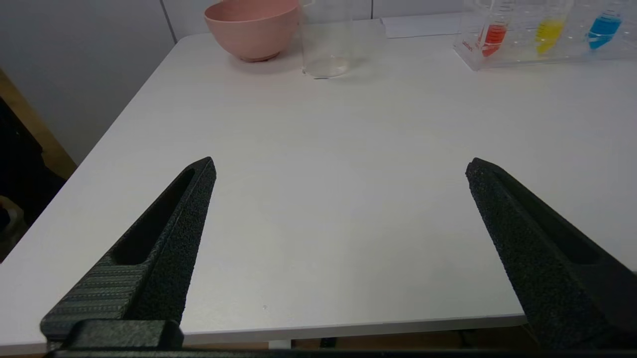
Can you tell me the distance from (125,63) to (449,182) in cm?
72.0

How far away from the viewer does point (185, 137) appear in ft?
1.237

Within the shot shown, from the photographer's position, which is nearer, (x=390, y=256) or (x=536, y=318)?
(x=536, y=318)

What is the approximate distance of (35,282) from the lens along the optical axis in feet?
0.830

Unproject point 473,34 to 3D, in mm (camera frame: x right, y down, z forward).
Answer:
(224, -201, 451)

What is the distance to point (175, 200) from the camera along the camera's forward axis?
0.096 meters

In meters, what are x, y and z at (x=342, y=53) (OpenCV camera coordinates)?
(0.038, -0.171, 0.446)

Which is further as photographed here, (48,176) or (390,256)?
(48,176)

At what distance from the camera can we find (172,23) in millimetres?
637

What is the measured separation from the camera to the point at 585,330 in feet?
0.215

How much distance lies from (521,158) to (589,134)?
3.42 inches

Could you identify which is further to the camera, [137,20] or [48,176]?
[48,176]

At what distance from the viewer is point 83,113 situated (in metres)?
0.792

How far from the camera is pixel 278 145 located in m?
0.352

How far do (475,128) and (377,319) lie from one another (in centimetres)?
23.9

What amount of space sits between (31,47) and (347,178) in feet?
2.554

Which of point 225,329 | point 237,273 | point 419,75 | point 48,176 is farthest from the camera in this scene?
point 48,176

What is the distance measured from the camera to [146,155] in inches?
14.17

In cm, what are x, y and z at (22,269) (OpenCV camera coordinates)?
(-24.3, 7.7, 26.4)

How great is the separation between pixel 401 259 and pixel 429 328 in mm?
50

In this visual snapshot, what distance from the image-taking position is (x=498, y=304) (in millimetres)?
211

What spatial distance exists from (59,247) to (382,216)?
281 millimetres

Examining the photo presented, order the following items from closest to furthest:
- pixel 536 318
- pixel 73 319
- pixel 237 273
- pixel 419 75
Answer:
pixel 73 319 → pixel 536 318 → pixel 237 273 → pixel 419 75
